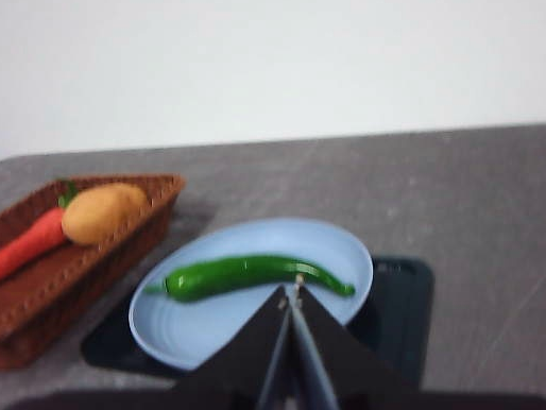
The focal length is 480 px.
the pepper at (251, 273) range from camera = 16 inches
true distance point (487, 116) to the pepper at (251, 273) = 18 inches
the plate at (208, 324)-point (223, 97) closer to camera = the plate at (208, 324)
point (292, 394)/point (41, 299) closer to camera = point (292, 394)
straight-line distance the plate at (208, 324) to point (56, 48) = 26 inches
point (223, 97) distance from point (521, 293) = 23 inches
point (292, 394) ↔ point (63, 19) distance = 34 inches
